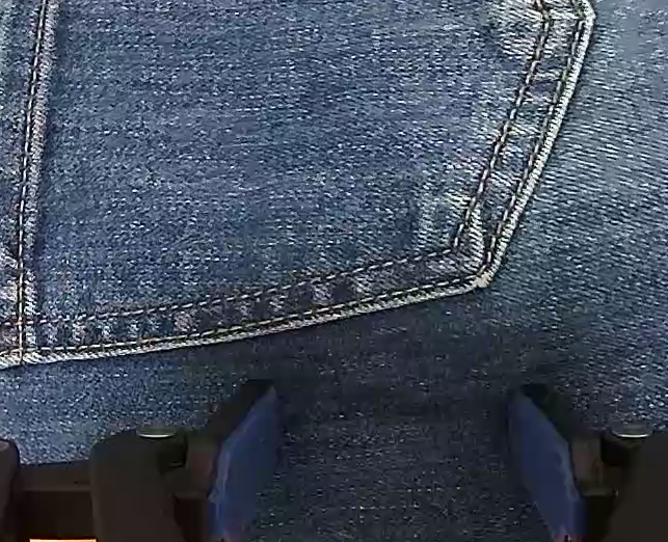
From the viewpoint of this photo, the point at x=559, y=465 is 100mm away.
From the viewpoint of this photo, the point at x=121, y=31 is 169mm away.
From the viewpoint of this photo, the point at x=265, y=404 is 126mm away.
From the viewpoint of this photo, the point at x=176, y=303 is 152mm away.
From the viewpoint of this photo, the point at x=477, y=211 is 140mm away.
From the viewpoint of this photo, the point at x=290, y=423 is 144mm away.
